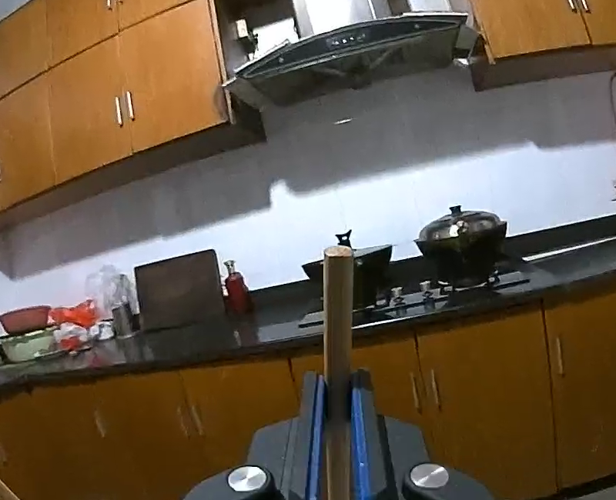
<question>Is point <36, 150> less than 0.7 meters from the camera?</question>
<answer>no</answer>
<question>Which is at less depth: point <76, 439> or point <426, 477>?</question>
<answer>point <426, 477></answer>
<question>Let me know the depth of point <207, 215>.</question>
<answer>~2.04 meters</answer>
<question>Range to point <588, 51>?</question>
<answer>~1.38 meters</answer>
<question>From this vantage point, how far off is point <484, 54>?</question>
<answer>~1.46 meters</answer>
